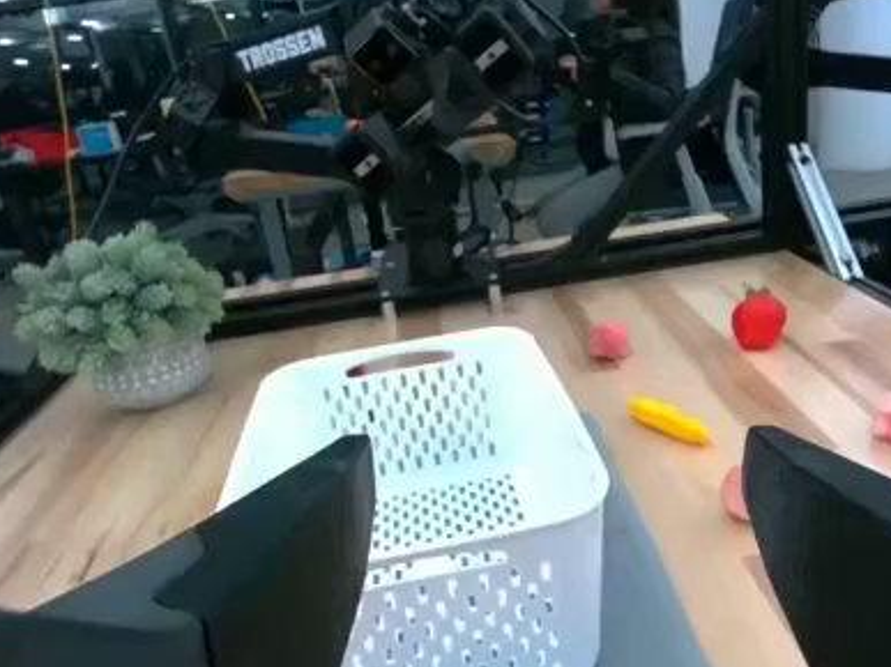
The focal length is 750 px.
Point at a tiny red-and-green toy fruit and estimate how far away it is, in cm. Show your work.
Pixel: (758, 323)
Edges: (759, 290), (759, 348)
Size in pixels = 348 - 290 = 58 px
Actual size: about 4.3 cm
Depth = focal length * actual size / size in pixels = 750 * 4.3 / 58 = 55.6 cm
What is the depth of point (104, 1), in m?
4.23
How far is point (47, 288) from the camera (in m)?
0.56
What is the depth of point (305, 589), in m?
0.08
